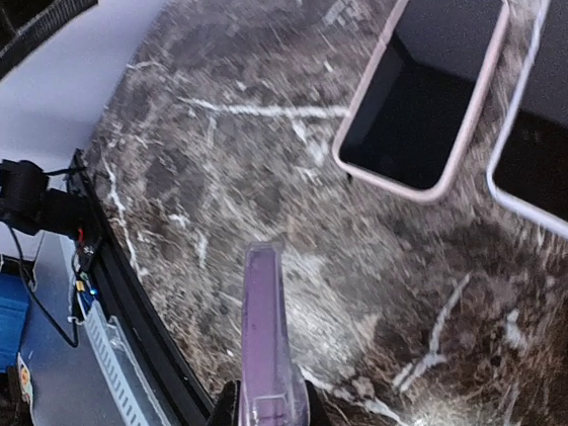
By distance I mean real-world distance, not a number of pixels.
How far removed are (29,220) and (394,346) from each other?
0.436 metres

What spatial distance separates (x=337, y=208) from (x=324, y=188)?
1.8cm

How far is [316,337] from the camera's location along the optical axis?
0.198 metres

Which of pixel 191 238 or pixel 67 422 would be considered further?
pixel 67 422

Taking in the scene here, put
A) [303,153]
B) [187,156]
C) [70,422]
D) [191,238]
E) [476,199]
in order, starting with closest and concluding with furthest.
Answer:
[476,199]
[303,153]
[191,238]
[187,156]
[70,422]

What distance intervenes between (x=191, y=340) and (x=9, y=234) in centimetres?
58.3

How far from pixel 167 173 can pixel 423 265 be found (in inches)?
10.56

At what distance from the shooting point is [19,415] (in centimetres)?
48.8

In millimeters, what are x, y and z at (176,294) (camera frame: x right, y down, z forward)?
(-93, 71, 286)

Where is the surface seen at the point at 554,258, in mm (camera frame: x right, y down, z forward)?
(130, 21, 131)

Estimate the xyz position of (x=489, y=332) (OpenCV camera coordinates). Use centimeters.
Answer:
(10.0, 5.7, 14.2)

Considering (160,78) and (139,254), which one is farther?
(160,78)

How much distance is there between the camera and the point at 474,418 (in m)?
0.132

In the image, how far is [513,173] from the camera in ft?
0.468

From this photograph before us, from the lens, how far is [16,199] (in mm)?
343

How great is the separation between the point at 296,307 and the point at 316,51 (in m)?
0.197

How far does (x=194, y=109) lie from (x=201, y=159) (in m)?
0.069

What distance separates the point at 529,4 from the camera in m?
0.159

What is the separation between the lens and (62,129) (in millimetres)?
556

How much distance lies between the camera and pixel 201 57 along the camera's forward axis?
370 millimetres

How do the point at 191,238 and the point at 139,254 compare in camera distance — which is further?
the point at 139,254

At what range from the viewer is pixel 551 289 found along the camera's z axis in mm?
128

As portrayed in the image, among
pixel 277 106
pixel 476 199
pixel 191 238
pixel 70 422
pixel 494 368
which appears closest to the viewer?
pixel 494 368
